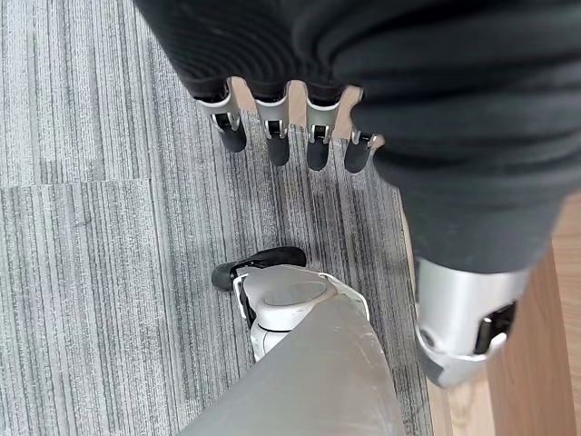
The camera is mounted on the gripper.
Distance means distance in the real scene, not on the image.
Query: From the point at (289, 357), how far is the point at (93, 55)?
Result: ~25.6 inches.
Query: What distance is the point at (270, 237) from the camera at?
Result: ~22.0 inches.
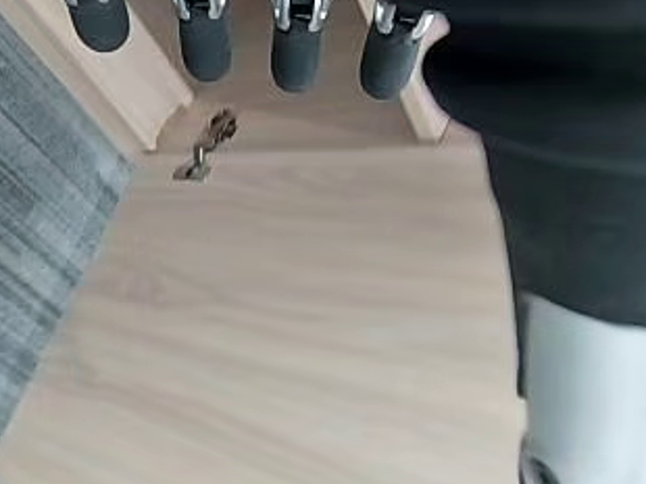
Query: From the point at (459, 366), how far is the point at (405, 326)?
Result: ~2.0 inches.
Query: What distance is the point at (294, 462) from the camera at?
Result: ~19.1 inches.
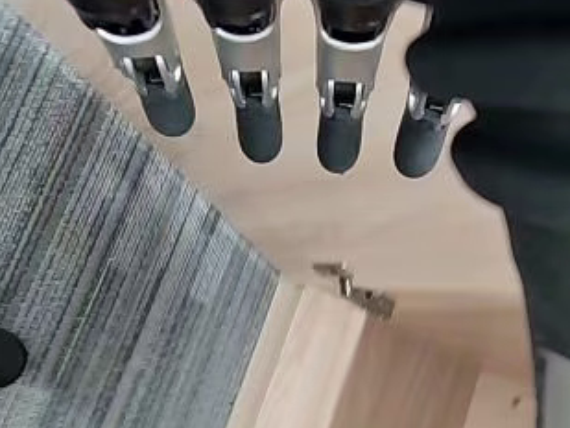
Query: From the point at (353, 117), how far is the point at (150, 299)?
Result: ~19.4 inches.
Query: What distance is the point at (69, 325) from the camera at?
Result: ~22.7 inches.
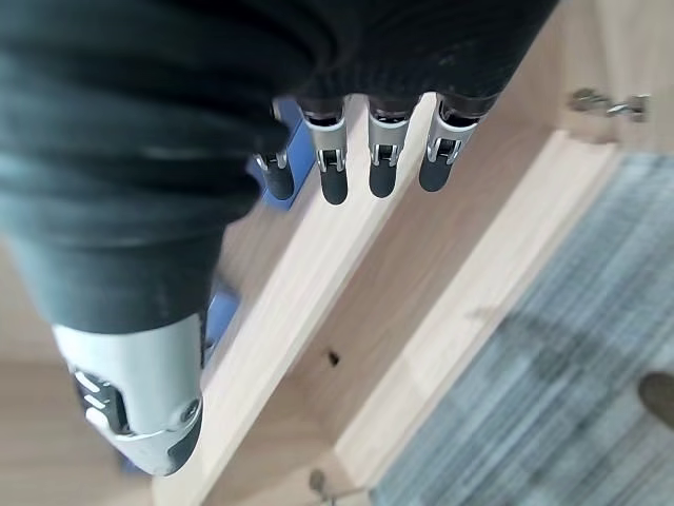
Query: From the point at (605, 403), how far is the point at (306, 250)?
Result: ~20.2 inches.
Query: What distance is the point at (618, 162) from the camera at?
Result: ~21.3 inches.
